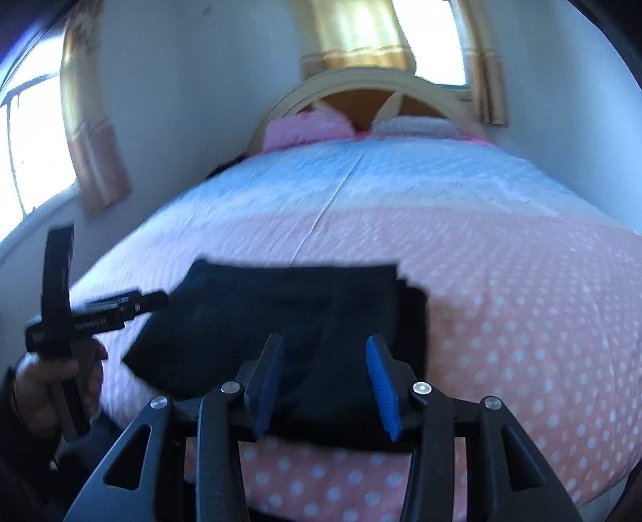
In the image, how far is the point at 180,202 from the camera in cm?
81.2

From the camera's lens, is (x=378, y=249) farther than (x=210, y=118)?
No

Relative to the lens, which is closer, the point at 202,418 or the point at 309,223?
the point at 202,418

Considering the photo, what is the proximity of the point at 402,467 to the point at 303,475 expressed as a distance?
0.206 ft

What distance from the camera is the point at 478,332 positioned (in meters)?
0.17

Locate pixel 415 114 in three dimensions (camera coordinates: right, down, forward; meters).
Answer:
(0.650, -1.129, 1.381)

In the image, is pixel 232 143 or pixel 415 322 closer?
pixel 415 322

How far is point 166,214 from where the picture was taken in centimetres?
71.6

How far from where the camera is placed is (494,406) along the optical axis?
0.06 meters

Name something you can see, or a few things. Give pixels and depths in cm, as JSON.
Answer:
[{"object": "arched wooden headboard", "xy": [377, 96], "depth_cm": 137.3}]

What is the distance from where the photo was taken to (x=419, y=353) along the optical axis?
157 mm

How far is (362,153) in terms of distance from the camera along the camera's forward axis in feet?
2.91

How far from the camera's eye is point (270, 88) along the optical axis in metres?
1.52

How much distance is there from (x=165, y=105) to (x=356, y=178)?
191.5 centimetres

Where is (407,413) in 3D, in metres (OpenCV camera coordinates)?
(0.027, 0.043, 0.066)

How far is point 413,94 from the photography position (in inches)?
50.86

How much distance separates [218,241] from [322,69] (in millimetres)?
1720

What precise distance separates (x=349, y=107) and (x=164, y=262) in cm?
166.8
